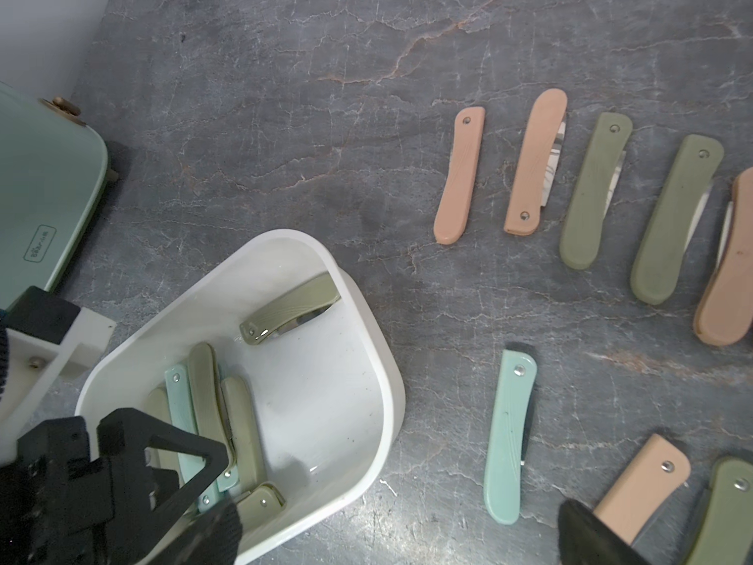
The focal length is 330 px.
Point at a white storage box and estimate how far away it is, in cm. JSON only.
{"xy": [321, 376], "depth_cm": 26.4}
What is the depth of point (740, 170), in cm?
19.9
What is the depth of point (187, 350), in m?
0.29
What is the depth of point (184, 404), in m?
0.28
